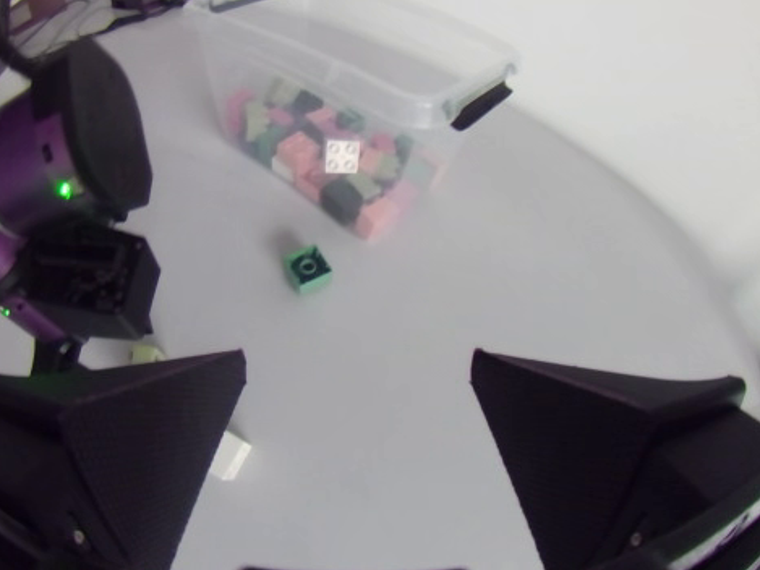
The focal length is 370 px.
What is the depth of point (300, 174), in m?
0.347
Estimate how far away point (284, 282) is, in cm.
31.8
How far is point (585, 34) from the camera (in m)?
0.399
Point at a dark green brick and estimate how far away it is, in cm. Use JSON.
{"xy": [310, 267], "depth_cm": 31.2}
